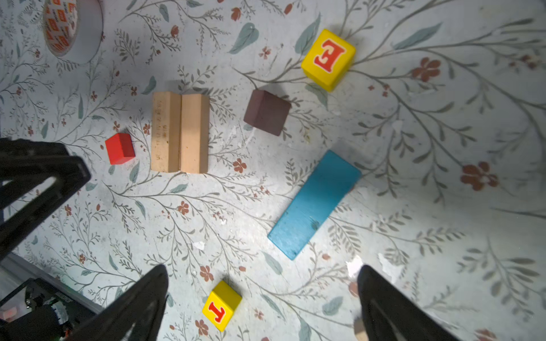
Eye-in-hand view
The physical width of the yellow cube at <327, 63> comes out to 3.1cm.
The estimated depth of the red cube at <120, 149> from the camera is 23.6cm.
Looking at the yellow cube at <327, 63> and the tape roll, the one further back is the tape roll.
